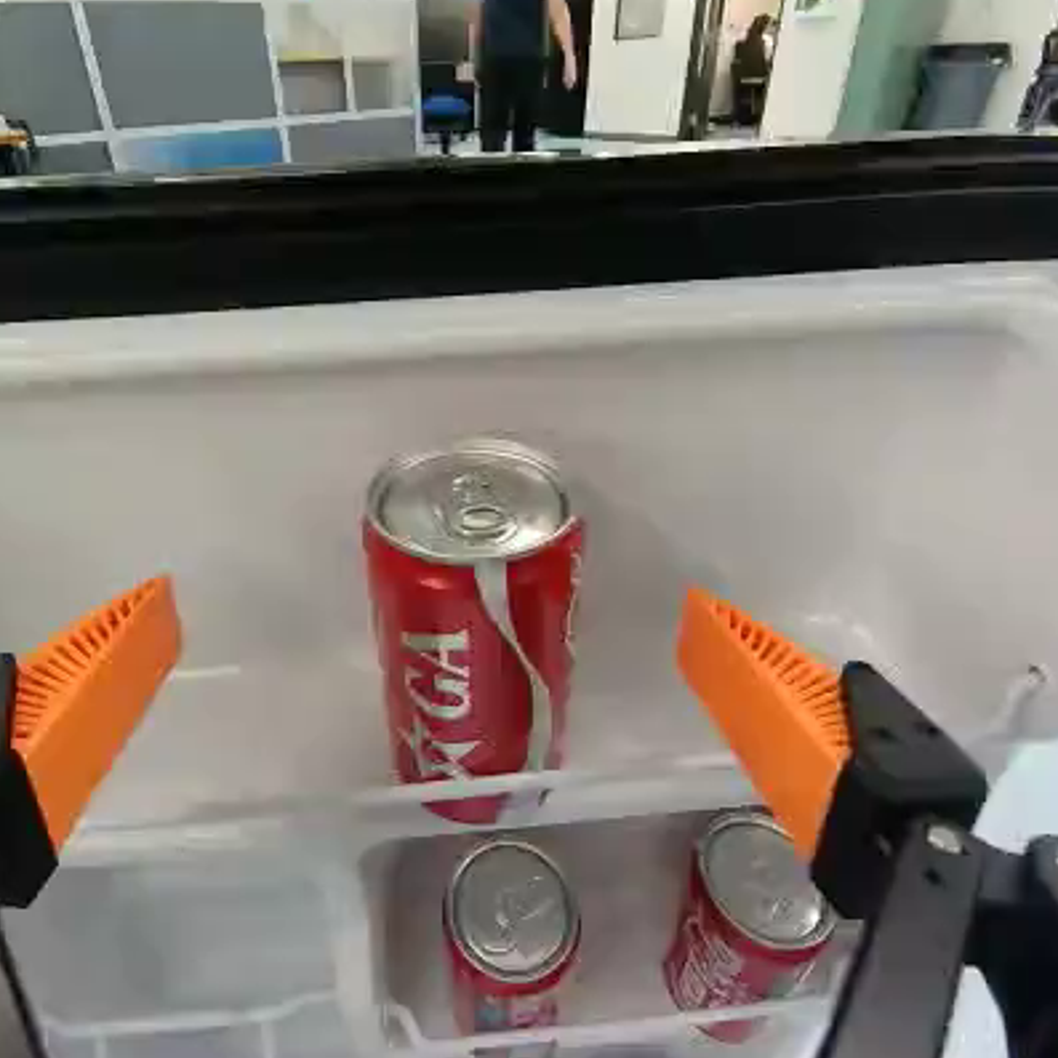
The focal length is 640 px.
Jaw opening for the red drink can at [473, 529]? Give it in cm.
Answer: About 5.0 cm across.
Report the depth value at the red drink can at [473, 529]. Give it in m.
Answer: Somewhere near 0.150 m.
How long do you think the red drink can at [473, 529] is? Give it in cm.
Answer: It measures roughly 9.0 cm.
